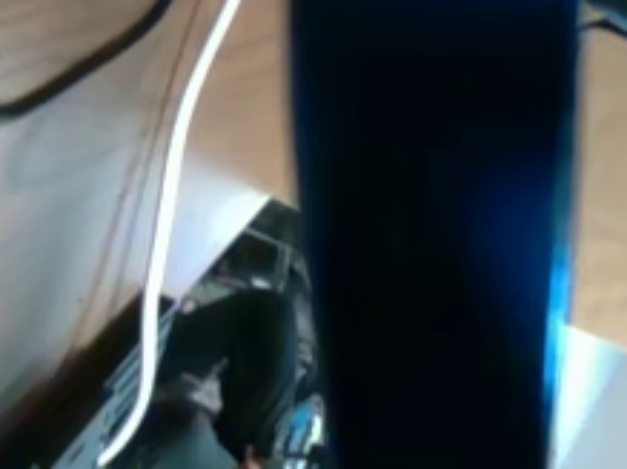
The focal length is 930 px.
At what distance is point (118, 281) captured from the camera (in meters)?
0.578

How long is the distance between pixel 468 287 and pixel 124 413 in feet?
1.886

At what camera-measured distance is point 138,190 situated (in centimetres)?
53.6

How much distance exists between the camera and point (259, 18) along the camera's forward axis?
2.015 ft

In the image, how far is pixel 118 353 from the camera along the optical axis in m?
0.599

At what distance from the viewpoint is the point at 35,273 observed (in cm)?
43.8

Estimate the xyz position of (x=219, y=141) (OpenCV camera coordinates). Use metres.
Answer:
(-0.061, -0.064, 0.654)

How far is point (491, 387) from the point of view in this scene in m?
0.049

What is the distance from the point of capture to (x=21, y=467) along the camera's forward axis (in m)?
0.491

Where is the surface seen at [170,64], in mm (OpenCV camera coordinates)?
(-70, -87, 488)

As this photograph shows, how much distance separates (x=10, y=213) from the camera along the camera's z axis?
387 millimetres

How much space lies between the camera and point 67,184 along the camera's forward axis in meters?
0.429

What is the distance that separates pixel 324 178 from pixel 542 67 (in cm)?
1.2

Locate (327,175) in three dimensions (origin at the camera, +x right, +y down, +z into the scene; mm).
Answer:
(1, -3, 45)
